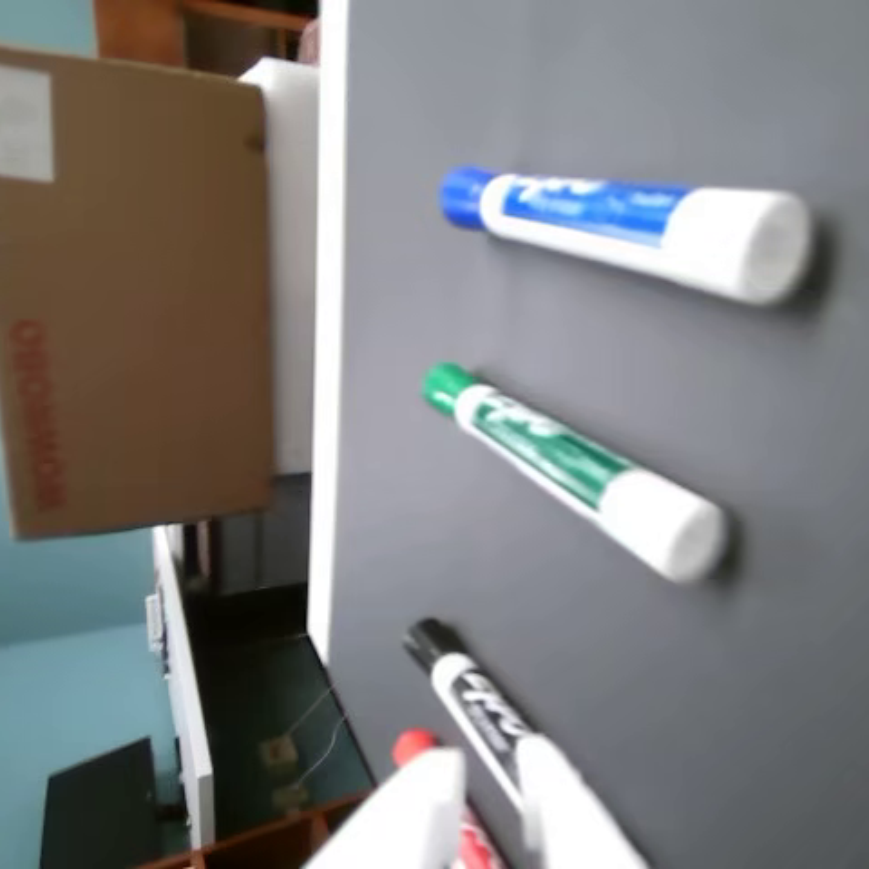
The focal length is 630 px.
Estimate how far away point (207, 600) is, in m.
2.775
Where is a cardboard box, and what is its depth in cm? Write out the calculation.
Location: (109, 288)
Endpoints: (102, 60), (159, 524)
Apparent span = √((159 - 102)² + (524 - 60)²) = 467 px
Real span ≈ 41.7 cm
Distance from the camera = focal length × real span / apparent span = 630 × 41.7 / 467 = 56.3 cm
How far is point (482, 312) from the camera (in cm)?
21.4
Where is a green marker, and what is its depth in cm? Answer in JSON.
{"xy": [567, 469], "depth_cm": 15.4}
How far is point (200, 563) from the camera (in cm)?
262.0
